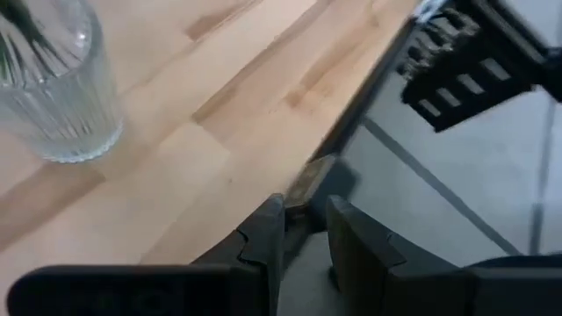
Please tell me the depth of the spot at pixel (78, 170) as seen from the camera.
17.8 cm.
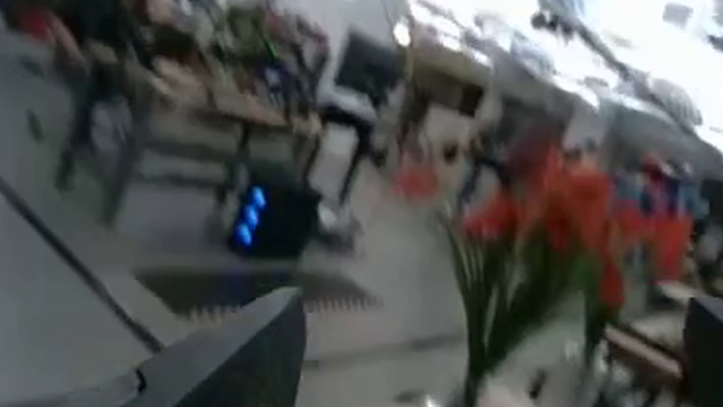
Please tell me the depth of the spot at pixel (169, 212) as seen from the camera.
391.4 cm.
